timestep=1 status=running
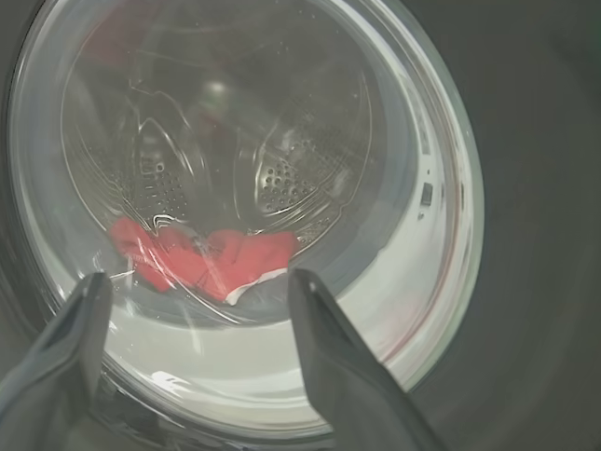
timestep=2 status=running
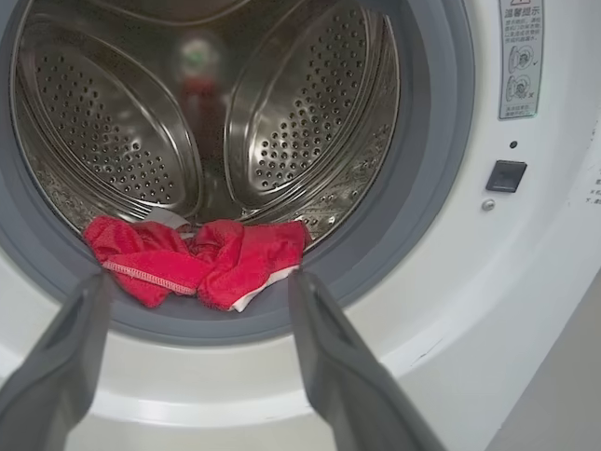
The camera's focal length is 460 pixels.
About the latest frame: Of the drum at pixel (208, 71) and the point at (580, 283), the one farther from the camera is the drum at pixel (208, 71).
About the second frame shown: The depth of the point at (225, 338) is 368 mm.
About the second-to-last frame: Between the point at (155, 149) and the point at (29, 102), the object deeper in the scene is the point at (155, 149).
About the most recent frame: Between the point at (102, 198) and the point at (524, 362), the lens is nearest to the point at (524, 362).
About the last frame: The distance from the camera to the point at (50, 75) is 573 mm.
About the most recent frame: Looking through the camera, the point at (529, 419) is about 814 mm away.
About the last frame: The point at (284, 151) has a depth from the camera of 677 mm.
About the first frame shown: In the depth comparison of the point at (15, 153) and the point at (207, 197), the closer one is the point at (15, 153).
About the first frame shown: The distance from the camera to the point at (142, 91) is 383 mm.
